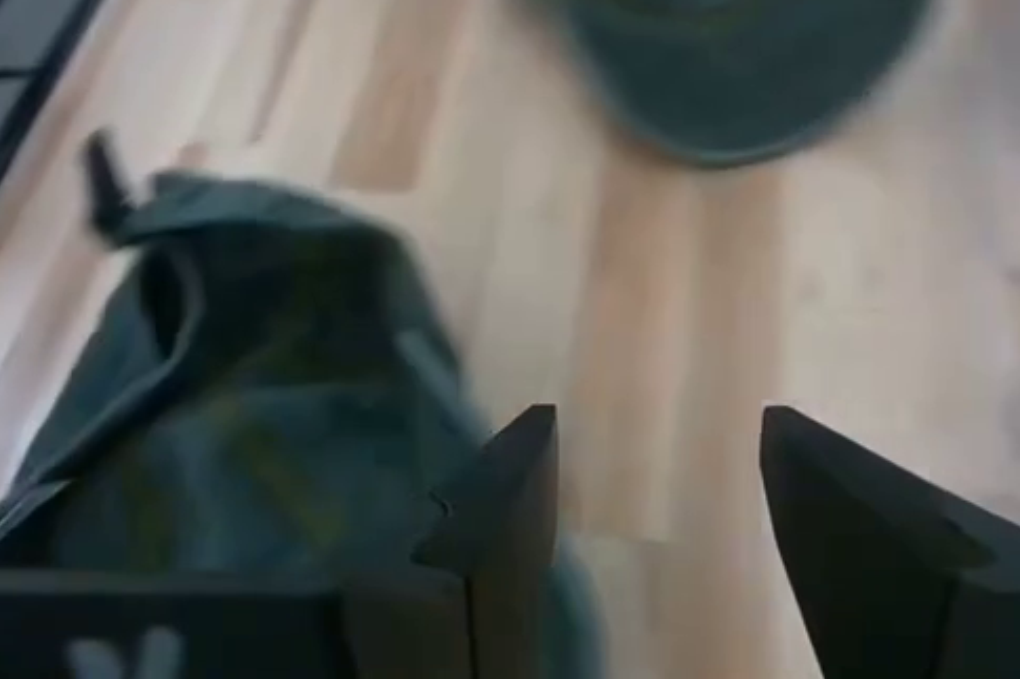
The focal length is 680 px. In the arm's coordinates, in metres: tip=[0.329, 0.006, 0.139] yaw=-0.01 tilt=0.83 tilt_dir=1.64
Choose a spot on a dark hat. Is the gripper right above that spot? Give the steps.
Dark hat: at (745, 24)
Where the gripper would land: (665, 552)
Gap right in the picture ≈ 0.052 m
Gap up in the picture ≈ 0.246 m
Picture right, in the arm's axes = (cos(yaw), sin(yaw)) = (cos(-0.01), sin(-0.01)) = (1.000, -0.010)
Picture up, in the arm's axes = (-sin(yaw), cos(yaw)) = (0.010, 1.000)
Move = gap right * picture right + gap up * picture up = 0.052 * (1.000, -0.010) + 0.246 * (0.010, 1.000) = (0.054, 0.245) m
New position = tip + move = (0.329, 0.006) + (0.054, 0.245) = (0.383, 0.251) m
Length of the move = sqrt(0.054^2 + 0.245^2) = 0.251 m
Lined up (within 0.02 m)? 0.251 >= 0.02, so no
